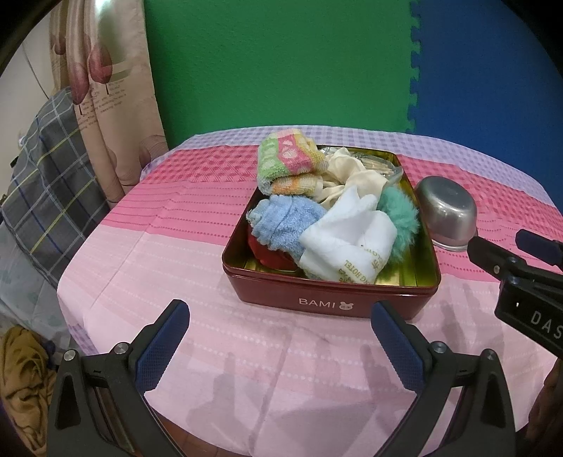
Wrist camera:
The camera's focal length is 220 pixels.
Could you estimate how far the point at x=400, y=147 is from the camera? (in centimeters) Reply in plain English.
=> The camera is separated from the point at x=400, y=147 by 40.3 cm.
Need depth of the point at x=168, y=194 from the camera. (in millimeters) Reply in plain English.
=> In this image, the depth of the point at x=168, y=194 is roughly 350 mm.
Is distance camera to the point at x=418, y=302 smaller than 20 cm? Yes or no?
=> Yes
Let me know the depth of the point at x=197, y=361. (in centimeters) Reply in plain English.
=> From the lens, the point at x=197, y=361 is about 15.2 cm away.
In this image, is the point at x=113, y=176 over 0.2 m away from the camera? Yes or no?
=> Yes
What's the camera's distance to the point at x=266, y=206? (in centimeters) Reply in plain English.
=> The camera sees the point at x=266, y=206 at a depth of 18.4 cm.
